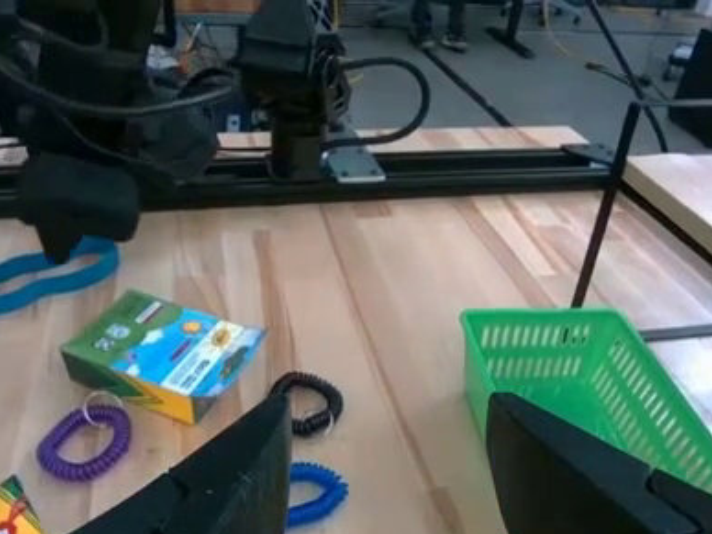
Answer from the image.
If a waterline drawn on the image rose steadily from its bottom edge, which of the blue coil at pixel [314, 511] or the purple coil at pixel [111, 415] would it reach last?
The purple coil
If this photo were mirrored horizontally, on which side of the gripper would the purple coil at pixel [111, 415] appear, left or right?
Right
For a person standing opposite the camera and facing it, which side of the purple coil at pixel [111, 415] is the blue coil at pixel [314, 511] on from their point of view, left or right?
Left
